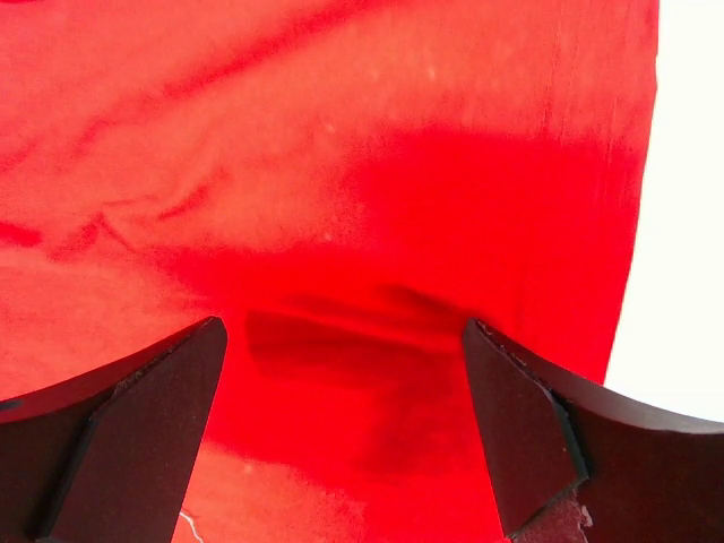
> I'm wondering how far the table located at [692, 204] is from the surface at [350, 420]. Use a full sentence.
Measured point to point, the surface at [350, 420] and the table located at [692, 204] are 13.6 cm apart.
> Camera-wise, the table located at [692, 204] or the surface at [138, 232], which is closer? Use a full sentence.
The table located at [692, 204] and the surface at [138, 232] differ in depth, and the closer of them is the table located at [692, 204].
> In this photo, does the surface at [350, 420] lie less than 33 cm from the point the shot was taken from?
Yes
